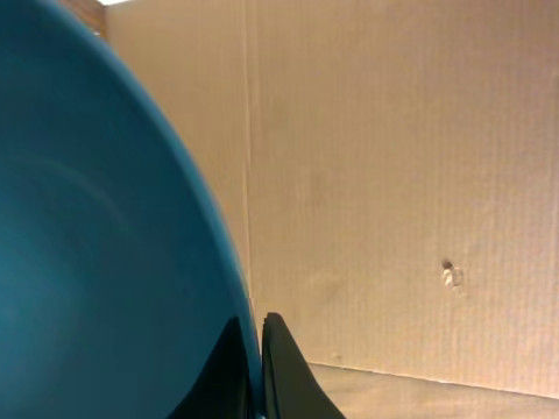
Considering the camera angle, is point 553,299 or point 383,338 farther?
point 383,338

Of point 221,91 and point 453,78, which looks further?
point 221,91

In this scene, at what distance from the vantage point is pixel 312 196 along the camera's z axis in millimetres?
380

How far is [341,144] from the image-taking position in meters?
0.365

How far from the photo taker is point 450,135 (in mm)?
337

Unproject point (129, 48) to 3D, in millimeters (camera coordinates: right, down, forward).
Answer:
(-172, -185, 417)

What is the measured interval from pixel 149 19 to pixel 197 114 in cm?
12.3

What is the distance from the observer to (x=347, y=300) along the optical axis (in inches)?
15.14

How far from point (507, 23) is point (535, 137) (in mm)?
93

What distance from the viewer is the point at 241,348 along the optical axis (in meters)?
0.076

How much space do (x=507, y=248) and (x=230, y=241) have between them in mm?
258

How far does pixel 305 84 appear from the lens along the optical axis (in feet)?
1.206

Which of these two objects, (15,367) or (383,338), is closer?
(15,367)

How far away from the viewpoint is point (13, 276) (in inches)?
5.17

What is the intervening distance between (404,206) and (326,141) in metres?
0.094

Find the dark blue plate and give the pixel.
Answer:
(18, 234)

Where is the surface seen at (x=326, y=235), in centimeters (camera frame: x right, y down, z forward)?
(4.6, 2.6, 38.2)

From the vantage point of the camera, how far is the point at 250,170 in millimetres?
395
